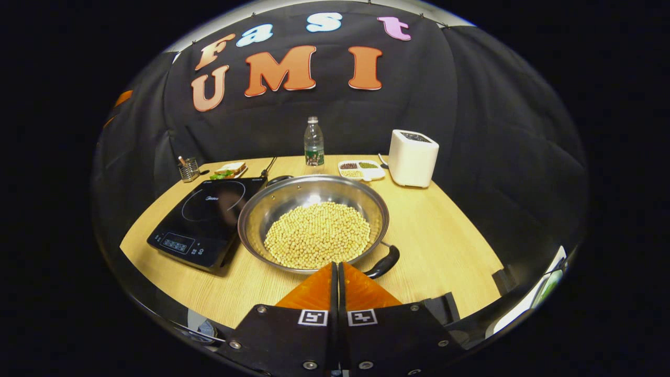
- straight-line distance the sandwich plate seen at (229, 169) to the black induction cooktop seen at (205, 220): 31.1 cm
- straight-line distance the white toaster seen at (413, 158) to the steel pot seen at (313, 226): 33.6 cm
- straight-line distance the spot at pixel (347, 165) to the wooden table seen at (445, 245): 43.8 cm
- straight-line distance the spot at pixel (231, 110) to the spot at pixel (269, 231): 73.8 cm
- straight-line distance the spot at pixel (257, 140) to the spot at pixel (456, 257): 91.4 cm
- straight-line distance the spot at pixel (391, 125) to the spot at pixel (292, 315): 86.2 cm
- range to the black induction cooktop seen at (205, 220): 27.9 cm
